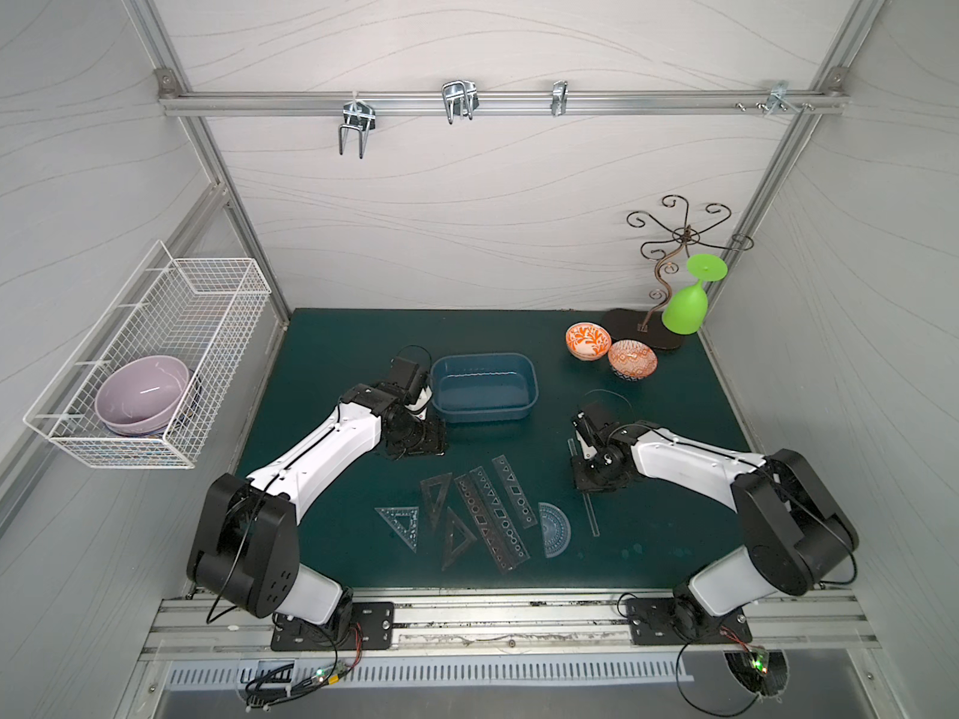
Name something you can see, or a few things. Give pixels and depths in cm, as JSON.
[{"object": "stencil ruler right narrow", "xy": [522, 508], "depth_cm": 88.5}, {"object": "clear protractor", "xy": [555, 531], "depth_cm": 85.9}, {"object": "orange patterned bowl", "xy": [589, 341], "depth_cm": 114.9}, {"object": "metal hook small", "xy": [558, 107], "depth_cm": 79.2}, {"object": "metal hook", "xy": [360, 116], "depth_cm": 79.4}, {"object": "brown metal cup stand", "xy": [648, 329], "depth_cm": 117.1}]
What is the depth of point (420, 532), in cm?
85.9
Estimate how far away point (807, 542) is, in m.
0.454
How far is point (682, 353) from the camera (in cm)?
115.5
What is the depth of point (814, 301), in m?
0.862
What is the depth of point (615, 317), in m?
1.201
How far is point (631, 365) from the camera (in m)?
1.110
